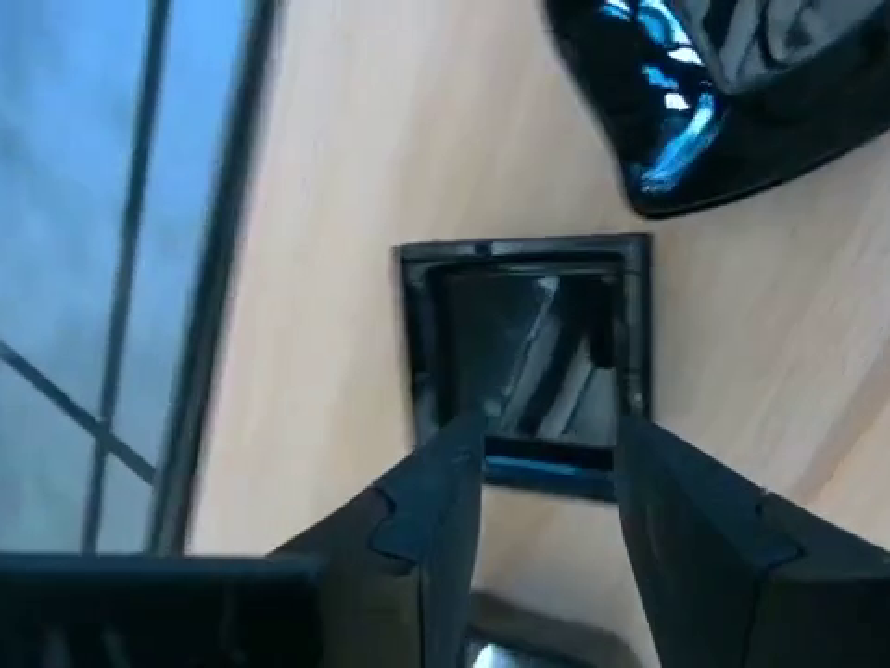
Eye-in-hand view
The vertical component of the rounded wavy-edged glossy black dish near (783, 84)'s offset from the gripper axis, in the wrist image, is 6.2 centimetres up.
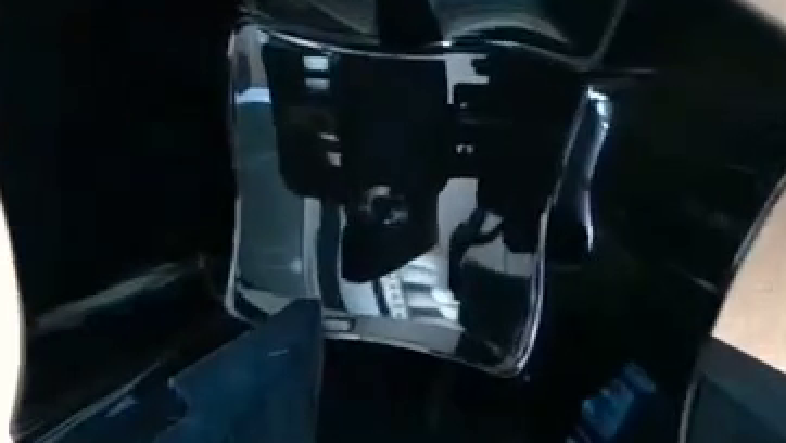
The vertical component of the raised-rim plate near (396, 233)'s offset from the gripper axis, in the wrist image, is 1.0 centimetres up.
